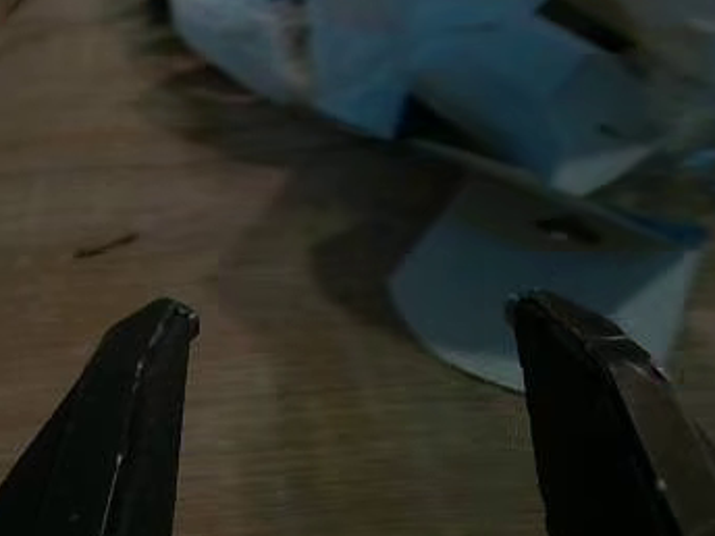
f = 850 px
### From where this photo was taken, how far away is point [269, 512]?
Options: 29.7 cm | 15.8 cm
15.8 cm

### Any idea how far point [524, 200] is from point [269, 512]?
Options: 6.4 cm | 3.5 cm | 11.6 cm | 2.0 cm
11.6 cm

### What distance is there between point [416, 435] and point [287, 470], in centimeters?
2.7 cm.

